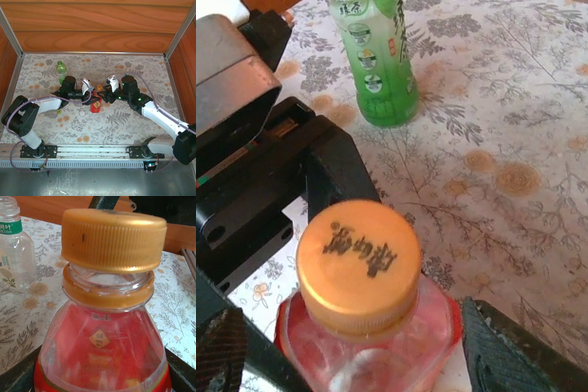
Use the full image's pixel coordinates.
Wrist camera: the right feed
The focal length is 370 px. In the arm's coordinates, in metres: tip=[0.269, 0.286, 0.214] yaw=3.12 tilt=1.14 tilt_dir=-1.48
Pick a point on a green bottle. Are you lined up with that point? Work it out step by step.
Green bottle: at (372, 43)
Spot straight below the gripper: (353, 320)
Gap right in the picture ≈ 0.002 m
Gap up in the picture ≈ 0.277 m
Picture right, in the arm's axes = (cos(yaw), sin(yaw)) = (cos(3.12), sin(3.12)) = (-1.000, 0.022)
Picture up, in the arm's axes = (-sin(yaw), cos(yaw)) = (-0.022, -1.000)
Move = gap right × picture right + gap up × picture up = 0.002 × (-1.000, 0.022) + 0.277 × (-0.022, -1.000) = (-0.008, -0.277) m
Goal = tip + move = (0.269, 0.286) + (-0.008, -0.277) = (0.261, 0.009) m
Distance to move = √((-0.008)² + (-0.277)²) = 0.277 m
Lined up (within 0.02 m)? 0.277 ≥ 0.02, so no
